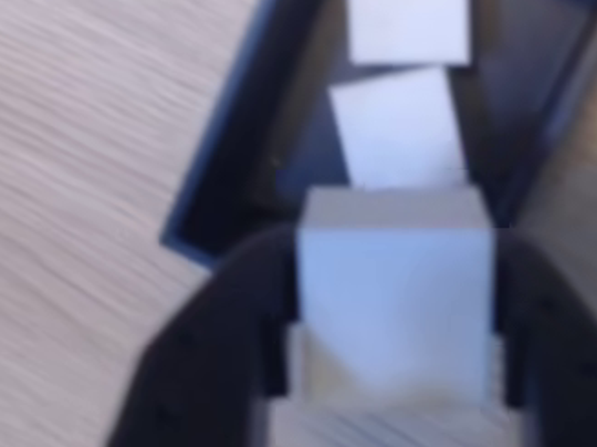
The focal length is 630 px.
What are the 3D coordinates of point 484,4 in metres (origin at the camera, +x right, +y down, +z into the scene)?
(0.053, -0.063, 0.176)

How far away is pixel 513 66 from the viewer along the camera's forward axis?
0.175 metres

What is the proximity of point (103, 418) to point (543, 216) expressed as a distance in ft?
0.511

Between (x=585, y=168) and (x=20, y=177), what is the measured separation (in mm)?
178

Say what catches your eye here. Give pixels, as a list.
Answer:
- held white cube [393, 294]

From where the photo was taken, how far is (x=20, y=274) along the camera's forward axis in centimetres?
22.0

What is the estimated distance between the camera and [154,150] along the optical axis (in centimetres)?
20.5

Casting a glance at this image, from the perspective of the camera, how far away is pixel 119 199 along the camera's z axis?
0.686 feet

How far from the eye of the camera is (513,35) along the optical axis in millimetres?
175

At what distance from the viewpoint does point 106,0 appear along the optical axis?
0.674ft

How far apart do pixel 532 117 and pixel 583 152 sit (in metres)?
0.023

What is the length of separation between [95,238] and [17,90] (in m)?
0.053

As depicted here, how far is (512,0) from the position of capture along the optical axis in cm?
17.4

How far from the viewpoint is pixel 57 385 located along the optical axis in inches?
8.73

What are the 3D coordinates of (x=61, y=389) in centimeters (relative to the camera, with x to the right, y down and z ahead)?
(-7.6, 5.4, 22.2)
